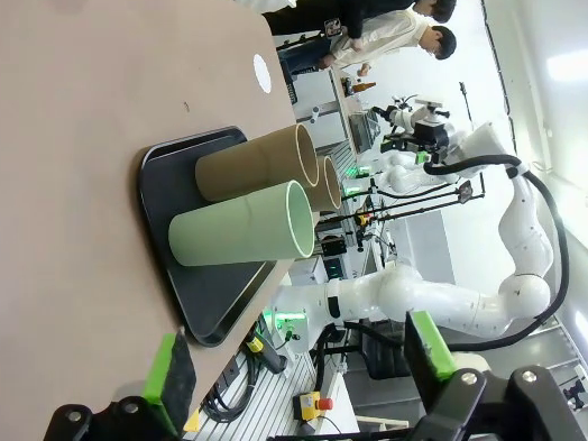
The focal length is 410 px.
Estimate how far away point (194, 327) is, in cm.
45.5
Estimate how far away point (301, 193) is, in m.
0.46
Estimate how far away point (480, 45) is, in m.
3.05
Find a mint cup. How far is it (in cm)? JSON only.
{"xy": [245, 236], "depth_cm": 41.3}
